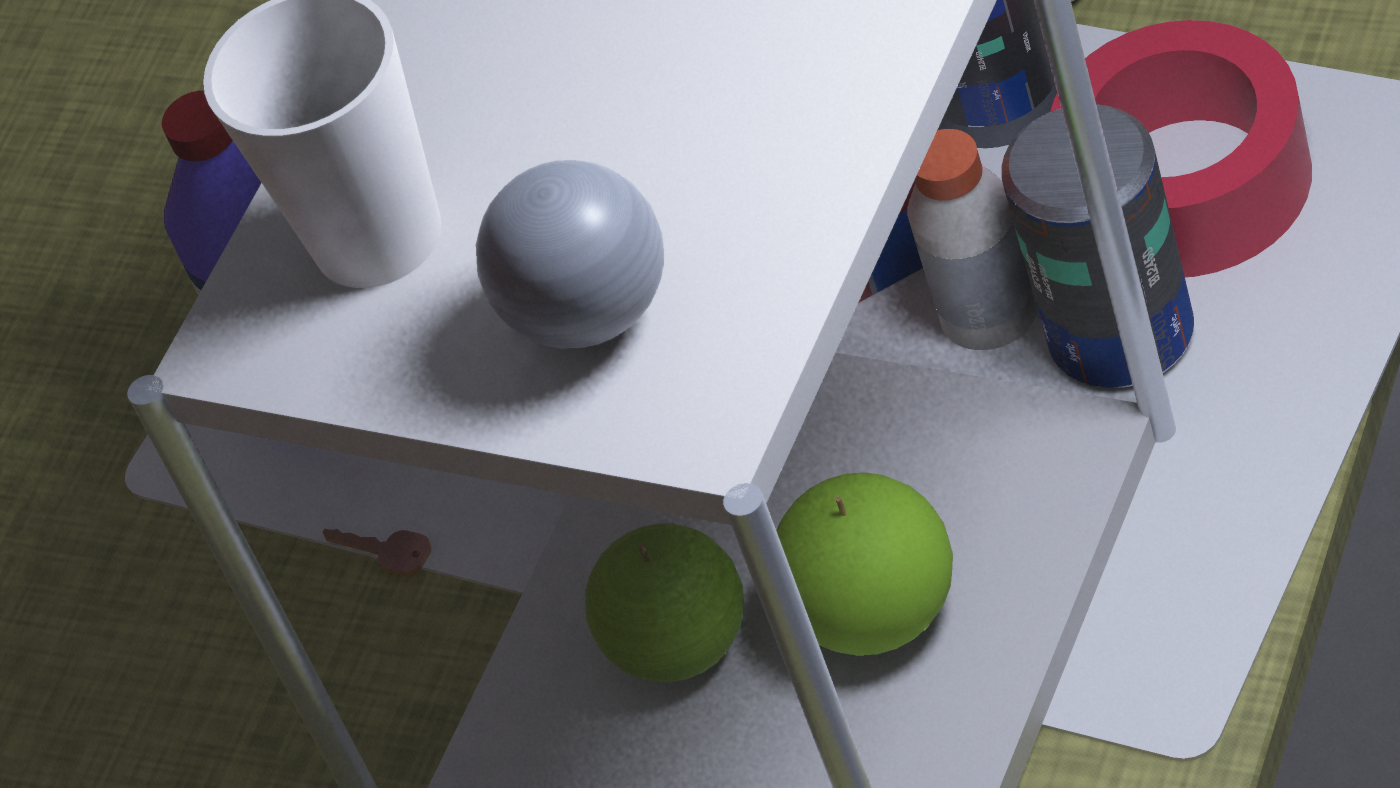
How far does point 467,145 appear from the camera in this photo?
5.320ft

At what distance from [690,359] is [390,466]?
47.5cm

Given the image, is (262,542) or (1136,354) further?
(262,542)

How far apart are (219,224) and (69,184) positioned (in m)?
0.273

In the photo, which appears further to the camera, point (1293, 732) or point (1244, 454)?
point (1293, 732)

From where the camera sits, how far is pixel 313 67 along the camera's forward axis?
5.160 ft

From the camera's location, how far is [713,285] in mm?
1548

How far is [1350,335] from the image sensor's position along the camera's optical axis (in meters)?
1.897

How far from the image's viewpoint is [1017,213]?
1837 mm

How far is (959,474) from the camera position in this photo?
1.877 metres

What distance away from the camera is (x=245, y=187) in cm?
189.6

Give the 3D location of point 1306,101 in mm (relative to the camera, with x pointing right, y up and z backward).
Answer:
(279, 135, -1988)

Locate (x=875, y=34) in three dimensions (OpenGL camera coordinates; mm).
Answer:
(65, 134, -1607)

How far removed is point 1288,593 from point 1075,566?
90 millimetres

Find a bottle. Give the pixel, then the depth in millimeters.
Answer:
[969,246], 1886 millimeters

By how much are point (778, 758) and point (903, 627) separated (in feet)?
0.253

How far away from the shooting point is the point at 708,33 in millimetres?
1628

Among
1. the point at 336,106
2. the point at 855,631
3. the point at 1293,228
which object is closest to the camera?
the point at 336,106
